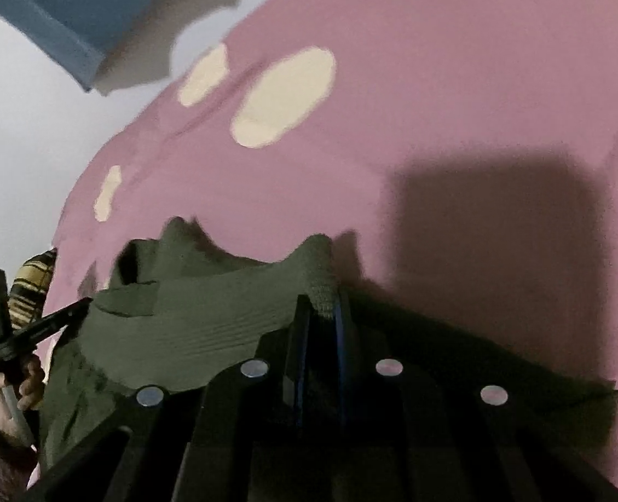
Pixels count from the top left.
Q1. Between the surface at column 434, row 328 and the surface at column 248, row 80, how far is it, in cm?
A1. 28.3 cm

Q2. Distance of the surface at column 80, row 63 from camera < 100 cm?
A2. yes

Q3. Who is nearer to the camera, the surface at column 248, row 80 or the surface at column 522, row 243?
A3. the surface at column 522, row 243

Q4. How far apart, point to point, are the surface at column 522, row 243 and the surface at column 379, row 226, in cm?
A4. 6.7 cm

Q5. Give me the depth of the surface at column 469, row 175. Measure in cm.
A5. 13.3 cm

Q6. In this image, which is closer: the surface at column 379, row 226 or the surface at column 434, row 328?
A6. the surface at column 434, row 328

